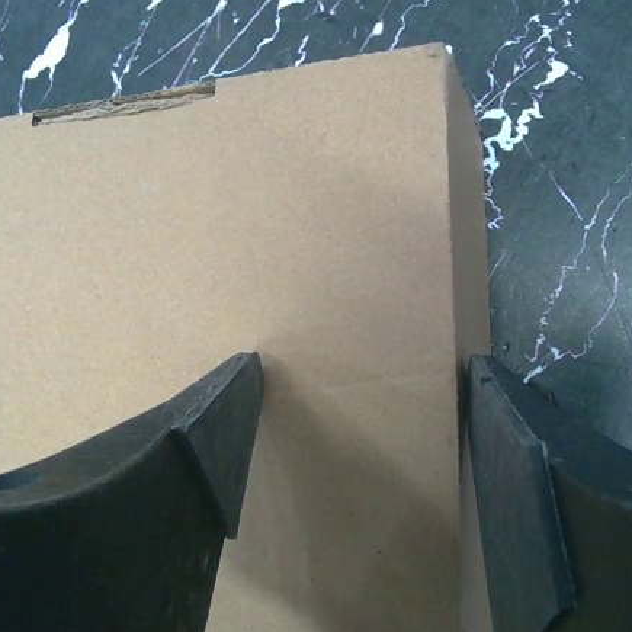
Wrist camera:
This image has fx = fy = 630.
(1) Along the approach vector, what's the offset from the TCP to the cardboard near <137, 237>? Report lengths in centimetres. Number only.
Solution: 3.4
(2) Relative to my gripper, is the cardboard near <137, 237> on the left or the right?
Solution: left
